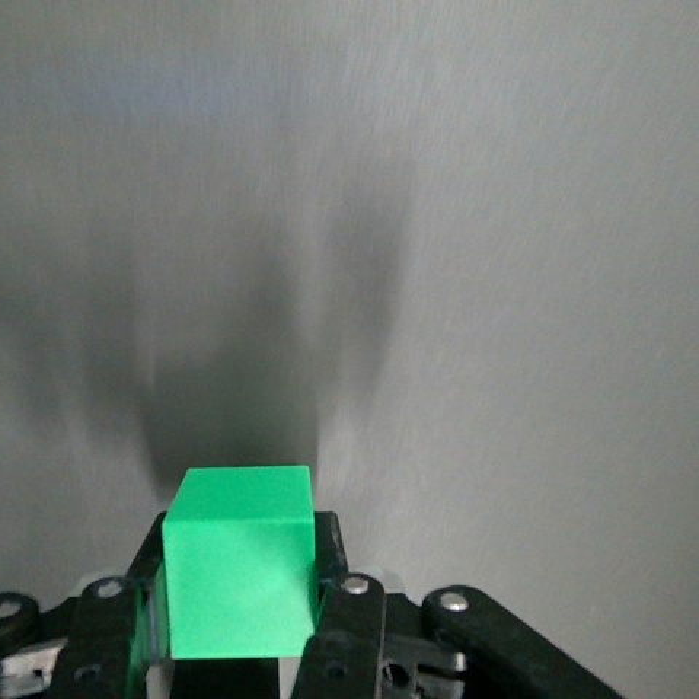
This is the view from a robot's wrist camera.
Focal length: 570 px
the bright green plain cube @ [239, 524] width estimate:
33 mm.
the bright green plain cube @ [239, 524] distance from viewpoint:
124 mm.
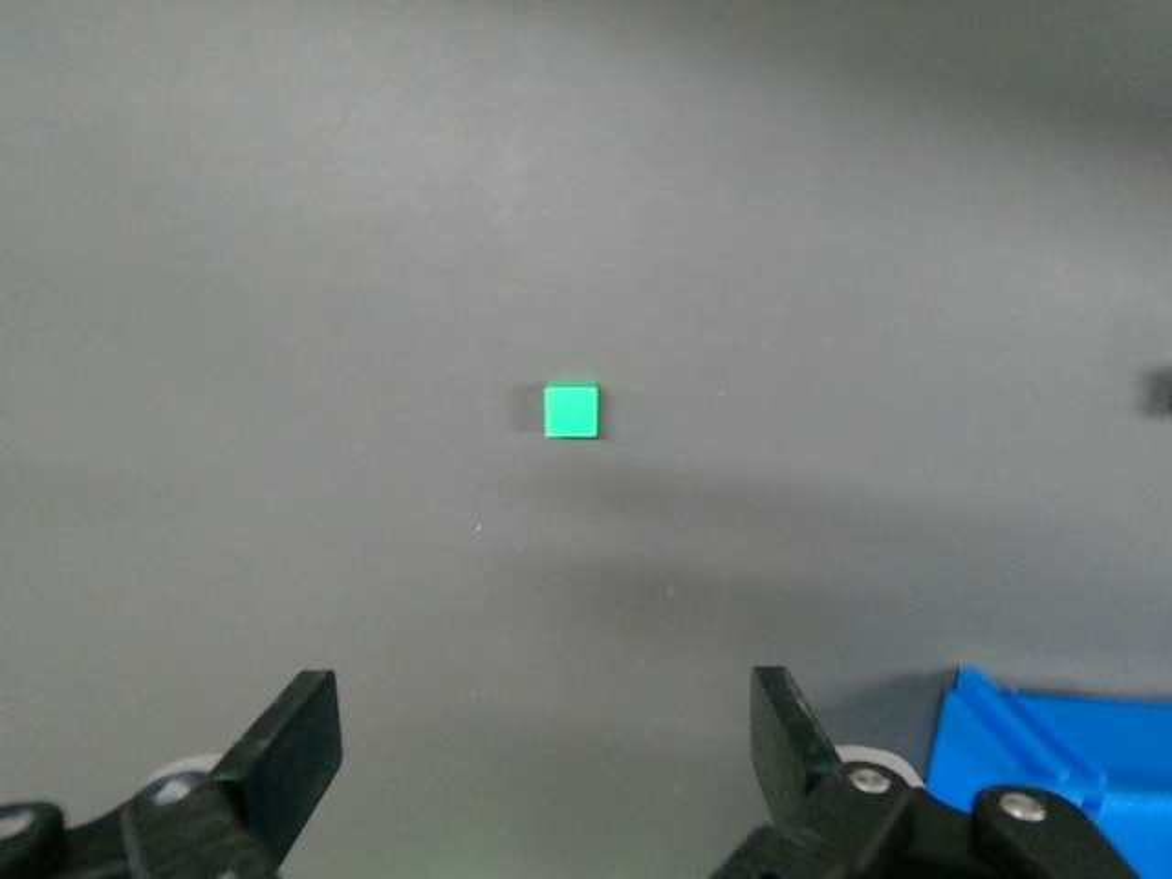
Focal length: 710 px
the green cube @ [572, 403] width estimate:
39 mm.
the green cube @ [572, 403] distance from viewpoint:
513 mm.
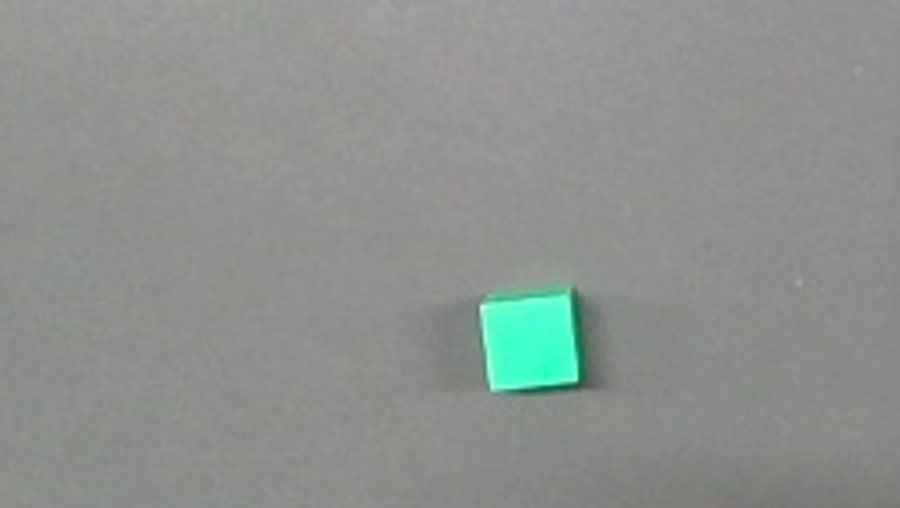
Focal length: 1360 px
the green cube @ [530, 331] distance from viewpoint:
553 mm.
